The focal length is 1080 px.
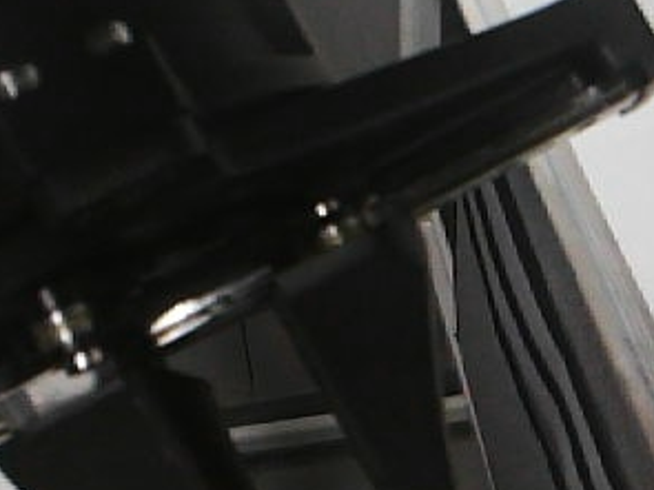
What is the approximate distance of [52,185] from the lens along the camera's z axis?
13.8 cm

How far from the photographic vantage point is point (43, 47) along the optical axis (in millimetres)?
140

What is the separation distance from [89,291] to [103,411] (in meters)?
0.016

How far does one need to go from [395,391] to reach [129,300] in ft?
0.125

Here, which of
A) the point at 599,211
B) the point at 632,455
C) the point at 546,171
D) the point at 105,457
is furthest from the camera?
the point at 546,171

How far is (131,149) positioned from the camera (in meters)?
0.136

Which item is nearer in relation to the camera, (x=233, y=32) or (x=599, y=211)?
(x=233, y=32)

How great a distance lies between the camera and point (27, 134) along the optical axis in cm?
13.9

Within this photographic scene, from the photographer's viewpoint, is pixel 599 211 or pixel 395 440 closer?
pixel 395 440

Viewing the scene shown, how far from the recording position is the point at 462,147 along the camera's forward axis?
0.156 metres

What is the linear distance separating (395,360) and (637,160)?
10.30 inches

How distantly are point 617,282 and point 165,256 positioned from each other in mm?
247

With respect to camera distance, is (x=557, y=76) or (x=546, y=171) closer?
(x=557, y=76)

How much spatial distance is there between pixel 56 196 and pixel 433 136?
0.173 ft

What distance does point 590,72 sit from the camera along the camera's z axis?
16.0 cm

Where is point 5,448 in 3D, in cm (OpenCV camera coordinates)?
(-4.1, 2.6, 14.3)

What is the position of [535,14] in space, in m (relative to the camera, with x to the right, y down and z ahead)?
(0.030, -0.034, 0.158)

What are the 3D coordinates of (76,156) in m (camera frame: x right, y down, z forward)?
(-0.031, -0.011, 0.138)

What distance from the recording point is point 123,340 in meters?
0.145

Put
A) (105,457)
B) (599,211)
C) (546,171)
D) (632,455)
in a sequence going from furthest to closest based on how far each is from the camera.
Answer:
(546,171)
(599,211)
(632,455)
(105,457)

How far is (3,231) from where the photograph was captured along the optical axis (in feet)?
0.478

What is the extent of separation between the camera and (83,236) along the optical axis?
5.67 inches
